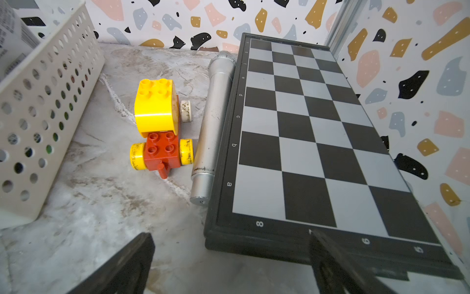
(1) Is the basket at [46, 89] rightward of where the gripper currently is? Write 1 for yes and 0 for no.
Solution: 0
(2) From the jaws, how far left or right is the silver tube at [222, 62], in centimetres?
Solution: Left: 1.5 centimetres.
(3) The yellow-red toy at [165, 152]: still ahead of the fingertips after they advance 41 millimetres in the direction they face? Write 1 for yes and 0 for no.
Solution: 1
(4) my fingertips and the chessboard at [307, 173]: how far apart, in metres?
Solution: 0.093 metres.
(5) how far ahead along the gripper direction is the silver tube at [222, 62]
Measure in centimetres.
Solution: 21.2 centimetres.
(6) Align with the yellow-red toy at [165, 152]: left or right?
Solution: Left.
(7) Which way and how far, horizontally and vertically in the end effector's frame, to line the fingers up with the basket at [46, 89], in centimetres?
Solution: Left: 18.4 centimetres, then up: 6.2 centimetres.
